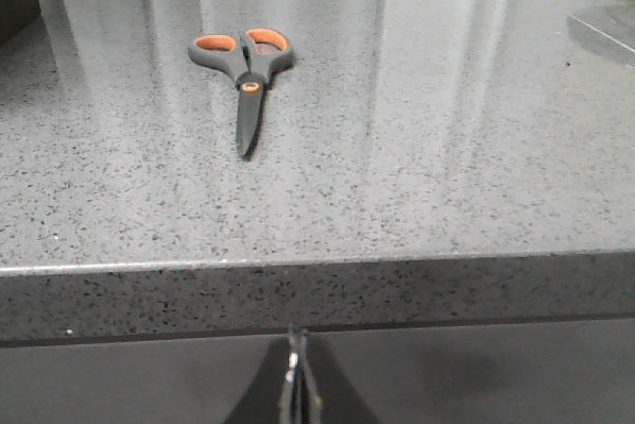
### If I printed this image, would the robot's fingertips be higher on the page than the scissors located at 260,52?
No.

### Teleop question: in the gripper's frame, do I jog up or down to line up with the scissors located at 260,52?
It's up in the gripper's frame.

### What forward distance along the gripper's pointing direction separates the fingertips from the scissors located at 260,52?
Approximately 32.7 centimetres.

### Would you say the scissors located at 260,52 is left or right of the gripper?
Confirmed: left.

